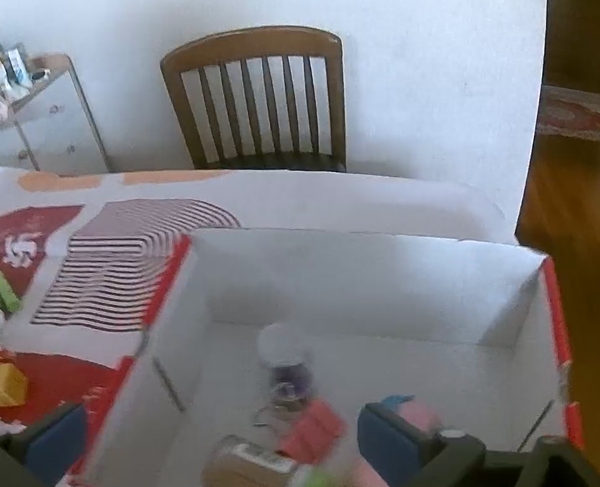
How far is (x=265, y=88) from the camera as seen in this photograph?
1.208m

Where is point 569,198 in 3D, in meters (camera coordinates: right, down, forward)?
(1.167, -0.226, 1.774)

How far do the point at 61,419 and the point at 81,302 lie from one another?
0.401 m

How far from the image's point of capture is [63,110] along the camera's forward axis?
46.52 inches

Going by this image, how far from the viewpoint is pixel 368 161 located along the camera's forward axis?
1.329 meters

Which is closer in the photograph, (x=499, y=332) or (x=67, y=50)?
(x=499, y=332)

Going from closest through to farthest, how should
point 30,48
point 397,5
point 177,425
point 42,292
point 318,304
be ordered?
point 177,425 < point 318,304 < point 42,292 < point 397,5 < point 30,48

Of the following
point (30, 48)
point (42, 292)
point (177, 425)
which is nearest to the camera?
point (177, 425)

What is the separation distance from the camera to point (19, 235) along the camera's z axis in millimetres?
554

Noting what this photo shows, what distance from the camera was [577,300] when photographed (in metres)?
1.372

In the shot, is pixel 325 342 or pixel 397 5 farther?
pixel 397 5

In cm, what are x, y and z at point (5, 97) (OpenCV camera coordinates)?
(-70.8, -39.1, 96.1)

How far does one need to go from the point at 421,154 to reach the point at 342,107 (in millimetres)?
275

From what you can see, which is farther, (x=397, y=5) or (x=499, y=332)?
(x=397, y=5)

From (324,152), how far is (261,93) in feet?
0.778

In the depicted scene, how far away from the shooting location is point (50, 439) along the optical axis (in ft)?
0.304

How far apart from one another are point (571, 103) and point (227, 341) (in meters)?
2.733

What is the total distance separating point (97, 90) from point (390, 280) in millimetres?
1228

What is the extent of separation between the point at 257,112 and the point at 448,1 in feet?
1.956

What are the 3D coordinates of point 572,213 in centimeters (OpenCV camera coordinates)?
(113.3, -15.7, 170.5)

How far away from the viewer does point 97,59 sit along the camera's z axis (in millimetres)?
1196

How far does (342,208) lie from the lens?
1.768 ft

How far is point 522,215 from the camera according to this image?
1705 mm
